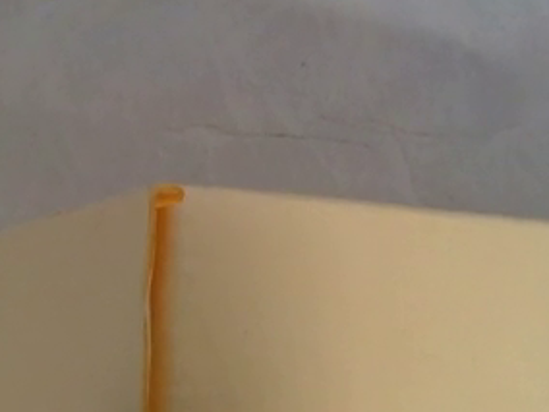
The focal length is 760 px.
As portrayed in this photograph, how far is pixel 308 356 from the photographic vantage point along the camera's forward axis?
0.343ft

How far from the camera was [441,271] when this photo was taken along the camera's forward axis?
0.121m

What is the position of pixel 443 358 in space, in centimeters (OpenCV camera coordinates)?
(2.5, 2.3, 11.9)

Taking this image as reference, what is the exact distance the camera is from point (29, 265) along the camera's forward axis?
5.05 inches

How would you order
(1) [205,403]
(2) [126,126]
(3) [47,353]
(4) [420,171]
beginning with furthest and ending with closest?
(4) [420,171]
(2) [126,126]
(3) [47,353]
(1) [205,403]

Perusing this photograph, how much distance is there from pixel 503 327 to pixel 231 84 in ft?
0.386

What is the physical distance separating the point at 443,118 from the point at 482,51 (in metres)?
0.035

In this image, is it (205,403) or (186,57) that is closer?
(205,403)

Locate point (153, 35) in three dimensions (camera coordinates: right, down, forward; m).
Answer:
(-0.033, -0.047, 0.207)

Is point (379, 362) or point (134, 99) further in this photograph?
point (134, 99)

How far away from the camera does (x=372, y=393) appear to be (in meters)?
0.110

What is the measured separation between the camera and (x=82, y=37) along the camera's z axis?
7.64 inches

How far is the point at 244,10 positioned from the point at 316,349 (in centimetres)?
14.4

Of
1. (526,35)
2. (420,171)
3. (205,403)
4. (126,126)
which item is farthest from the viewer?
(526,35)

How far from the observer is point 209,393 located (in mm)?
95

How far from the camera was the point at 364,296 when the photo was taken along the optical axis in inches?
4.39

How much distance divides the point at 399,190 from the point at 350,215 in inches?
5.63

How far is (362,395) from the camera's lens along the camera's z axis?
4.31 inches

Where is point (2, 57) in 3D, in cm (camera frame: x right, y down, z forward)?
(-6.7, -3.7, 18.1)

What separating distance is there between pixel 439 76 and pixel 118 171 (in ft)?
0.418

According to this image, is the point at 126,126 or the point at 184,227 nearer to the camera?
the point at 184,227

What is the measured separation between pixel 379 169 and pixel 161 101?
7.8 centimetres

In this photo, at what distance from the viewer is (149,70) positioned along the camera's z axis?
0.205 meters
